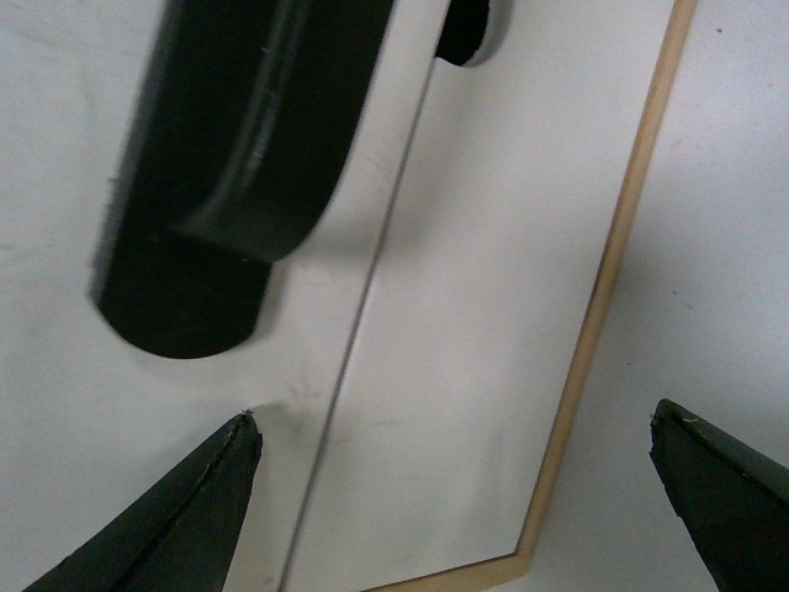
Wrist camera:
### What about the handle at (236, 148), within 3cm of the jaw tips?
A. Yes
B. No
B

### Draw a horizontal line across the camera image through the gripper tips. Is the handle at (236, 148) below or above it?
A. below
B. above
B

